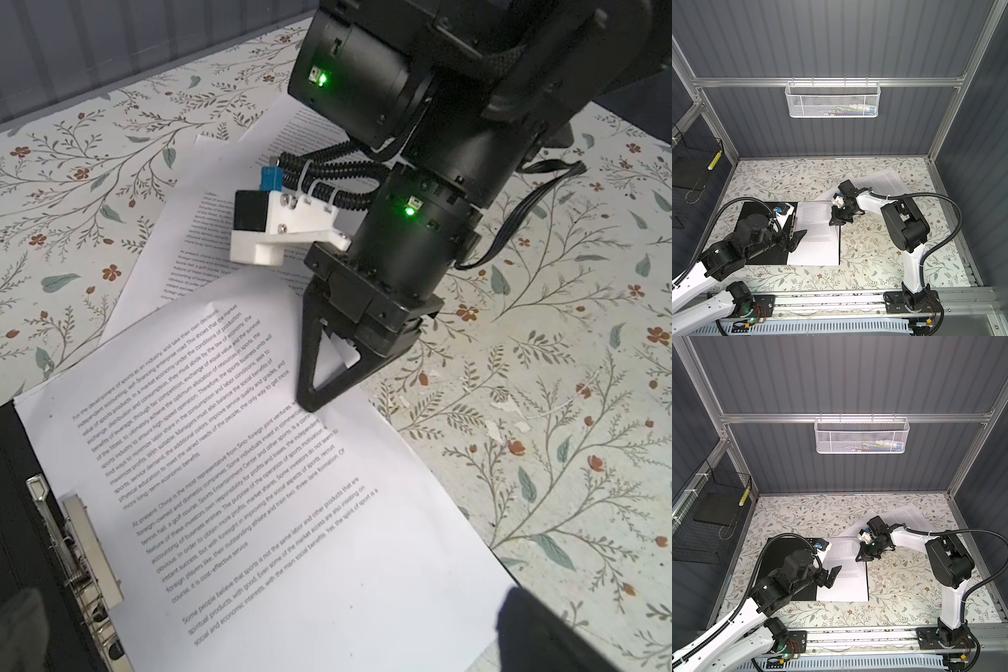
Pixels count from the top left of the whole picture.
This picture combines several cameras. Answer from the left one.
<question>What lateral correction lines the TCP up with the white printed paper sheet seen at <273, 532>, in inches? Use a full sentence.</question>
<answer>Seen from the wrist camera, the white printed paper sheet seen at <273, 532> is offset from the fingertips by 0.2 inches to the right.</answer>
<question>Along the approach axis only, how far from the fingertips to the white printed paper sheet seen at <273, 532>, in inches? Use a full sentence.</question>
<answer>Depth-wise, along the approach, the white printed paper sheet seen at <273, 532> lies in front of the fingers by 6.2 inches.</answer>
